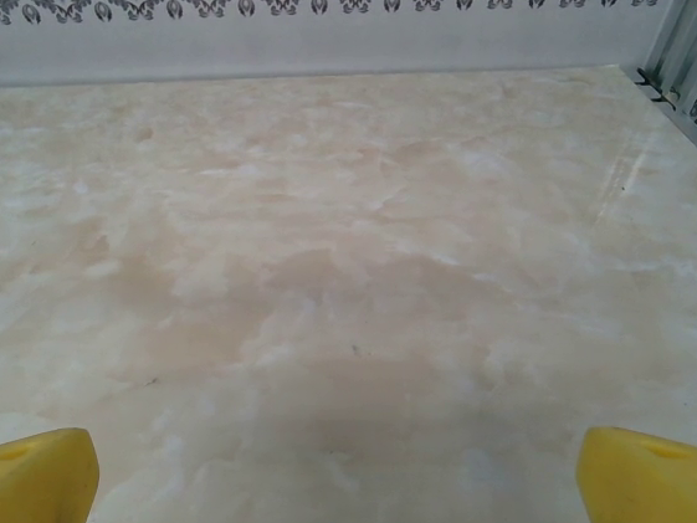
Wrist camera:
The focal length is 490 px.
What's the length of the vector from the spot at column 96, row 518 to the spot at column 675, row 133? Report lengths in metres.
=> 0.397 meters
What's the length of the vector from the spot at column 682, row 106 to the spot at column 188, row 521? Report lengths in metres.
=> 0.475 meters
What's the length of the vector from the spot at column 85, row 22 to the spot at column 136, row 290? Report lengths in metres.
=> 0.293 meters
